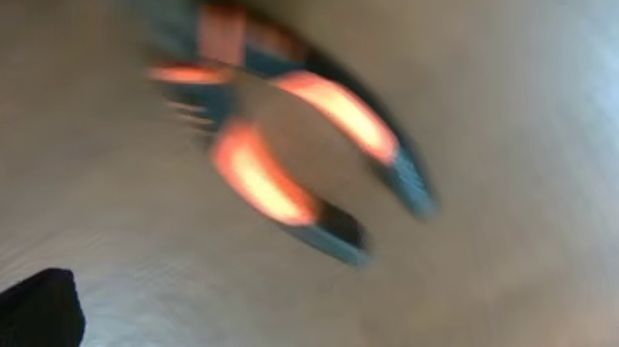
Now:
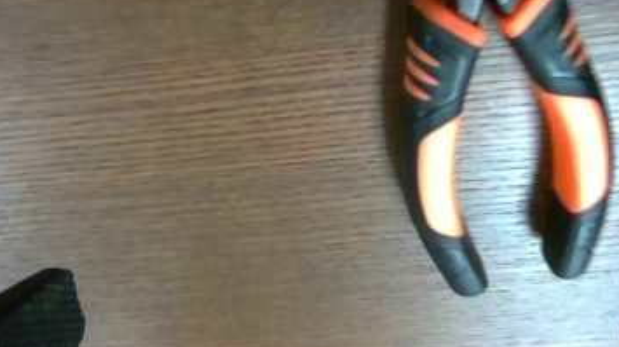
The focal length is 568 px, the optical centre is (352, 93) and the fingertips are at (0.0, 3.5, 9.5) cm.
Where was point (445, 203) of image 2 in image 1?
[278, 199]
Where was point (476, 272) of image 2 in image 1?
[353, 243]
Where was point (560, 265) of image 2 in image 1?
[418, 213]
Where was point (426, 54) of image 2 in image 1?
[190, 106]
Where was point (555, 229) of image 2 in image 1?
[391, 183]
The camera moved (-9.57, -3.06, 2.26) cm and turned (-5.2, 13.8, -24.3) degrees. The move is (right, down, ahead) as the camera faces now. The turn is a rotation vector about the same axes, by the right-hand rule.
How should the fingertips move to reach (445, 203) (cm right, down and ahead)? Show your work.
In image 1: (278, 199)
Lens distortion: small
Corrected for the turn = (278, 199) rotated by (5.2, -13.8, 24.3) degrees = (108, 81)
Parallax in x = 108 - 445 = -337 px
Pixels from centre = 108 - 352 = -244 px
Depth = (focal length · move right - pixels from centre · move ahead) / parallax = (568 · (-9.57) - (-244) · 2.26) / (-337) = (-5435.76 - (-551.44)) / (-337) = -4884.32 / (-337) = 14.5 cm
Right of the camera = (x - centre x) · depth / focal length = (445 - 352) · 14.5 / 568 = 2.4 cm
Down from the camera = (y - centre y) · depth / focal length = (203 - 93) · 14.5 / 568 = 2.8 cm
Offset = (right, down, depth) - fingertips = (2.4, 2.8, 14.5) - (0.0, 3.5, 9.5) = (2.4, -0.7, 5.0) cm
If I closed now, would that point be between the fingertips? no
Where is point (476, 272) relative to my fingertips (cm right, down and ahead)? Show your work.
In image 1: (353, 243)
Lens distortion: small
Corrected for the turn = (353, 243) rotated by (5.2, -13.8, 24.3) degrees = (166, 153)
Parallax in x = 166 - 476 = -310 px
Pixels from centre = 166 - 352 = -186 px
Depth = (focal length · move right - pixels from centre · move ahead) / parallax = (568 · (-9.57) - (-186) · 2.26) / (-310) = (-5435.76 - (-420.36)) / (-310) = -5015.4 / (-310) = 16.2 cm
Right of the camera = (x - centre x) · depth / focal length = (476 - 352) · 16.2 / 568 = 3.5 cm
Down from the camera = (y - centre y) · depth / focal length = (272 - 93) · 16.2 / 568 = 5.1 cm
Offset = (right, down, depth) - fingertips = (3.5, 5.1, 16.2) - (0.0, 3.5, 9.5) = (3.5, 1.6, 6.7) cm
If I closed now, would that point be between the fingertips? no
